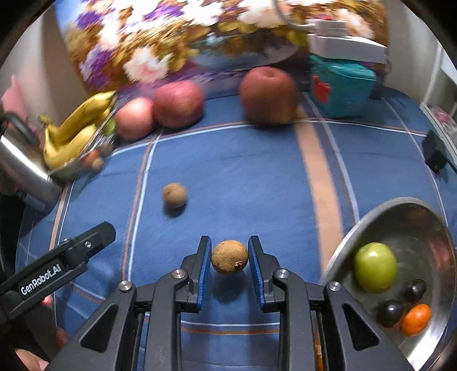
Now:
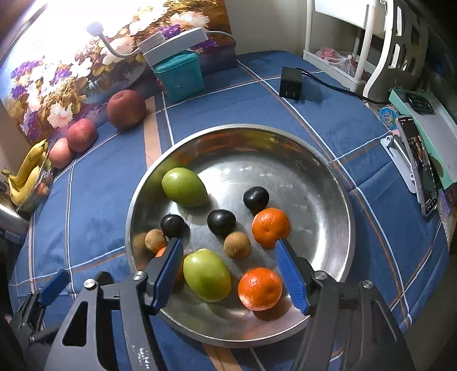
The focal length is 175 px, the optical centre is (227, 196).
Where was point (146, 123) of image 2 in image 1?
[301, 131]
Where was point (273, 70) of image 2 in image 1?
[413, 122]
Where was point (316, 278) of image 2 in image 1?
on the gripper
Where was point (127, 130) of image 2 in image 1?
[266, 128]
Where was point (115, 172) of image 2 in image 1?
[252, 193]
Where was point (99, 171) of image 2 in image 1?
[213, 176]
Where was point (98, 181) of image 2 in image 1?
[212, 194]
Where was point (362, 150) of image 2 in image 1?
out of view
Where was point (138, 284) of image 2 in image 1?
on the gripper
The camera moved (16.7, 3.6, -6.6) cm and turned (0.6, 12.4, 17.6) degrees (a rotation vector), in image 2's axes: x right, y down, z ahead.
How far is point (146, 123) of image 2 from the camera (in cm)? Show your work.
In image 1: (301, 131)
Lens distortion: too large to triangulate
Estimated depth ≈ 27.7 cm
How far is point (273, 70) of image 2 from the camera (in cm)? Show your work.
In image 1: (413, 122)
Lens distortion: too large to triangulate
Estimated depth ≈ 31.7 cm
